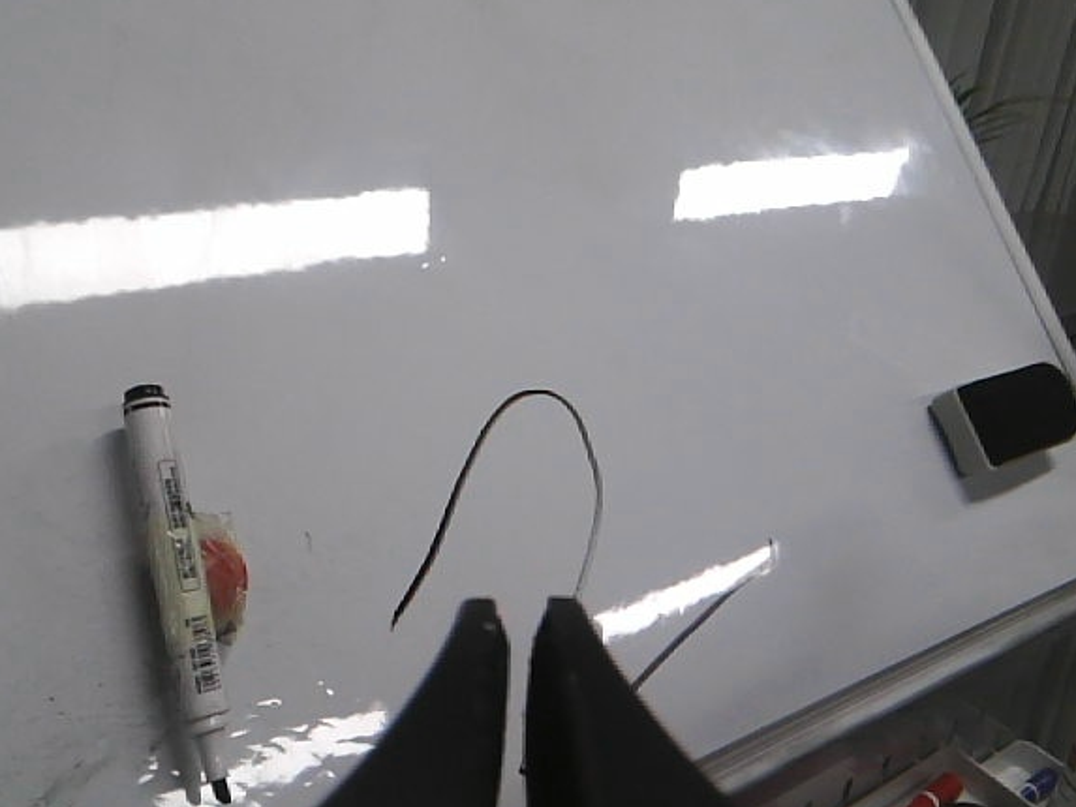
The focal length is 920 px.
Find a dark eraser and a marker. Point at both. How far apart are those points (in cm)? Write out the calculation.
Dark eraser: pixel (999, 419), depth ≈ 56.6 cm
Marker: pixel (177, 569), depth ≈ 30.1 cm
Gap in the image plane ≈ 40.3 cm
Depth gap = 56.6 - 30.1 = 26.5 cm
Distance = sqrt(gap in the image plane^2 + depth gap^2) = sqrt(40.3^2 + 26.5^2) = 48.2 cm
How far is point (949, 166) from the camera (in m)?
0.678
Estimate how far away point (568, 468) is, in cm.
41.5
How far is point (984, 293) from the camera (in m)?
0.645
